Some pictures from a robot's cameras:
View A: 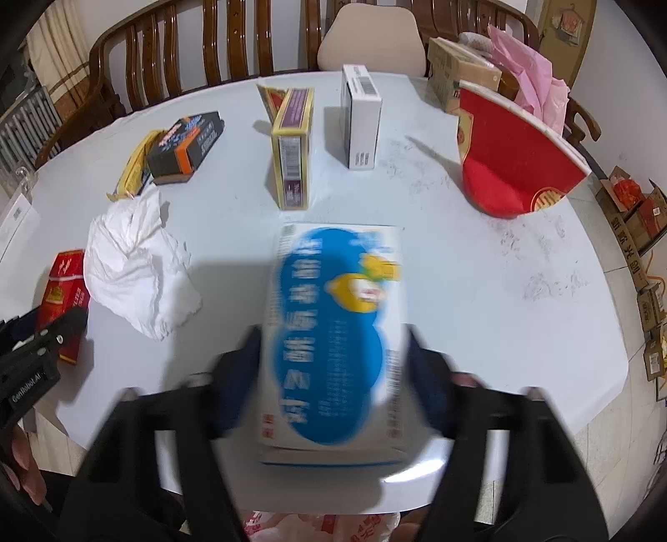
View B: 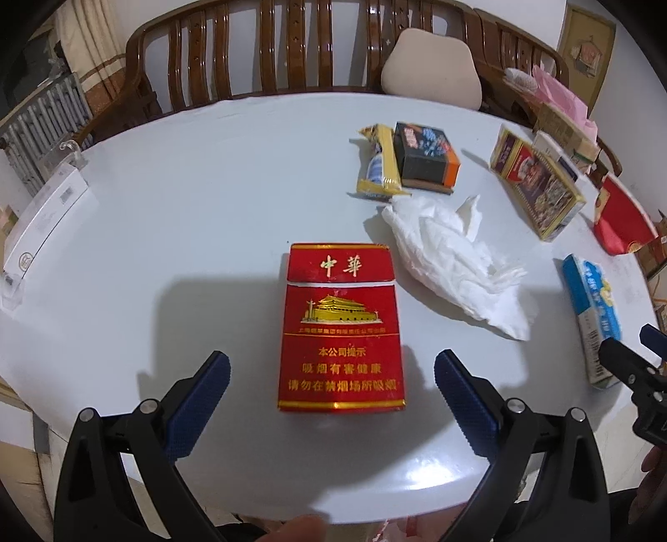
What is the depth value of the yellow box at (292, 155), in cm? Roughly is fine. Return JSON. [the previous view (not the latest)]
{"estimate_cm": 12}
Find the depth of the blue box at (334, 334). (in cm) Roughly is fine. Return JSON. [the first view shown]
{"estimate_cm": 10}
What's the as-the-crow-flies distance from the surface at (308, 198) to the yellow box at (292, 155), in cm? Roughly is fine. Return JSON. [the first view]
{"estimate_cm": 4}
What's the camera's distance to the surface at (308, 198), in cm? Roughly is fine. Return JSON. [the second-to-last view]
{"estimate_cm": 16}
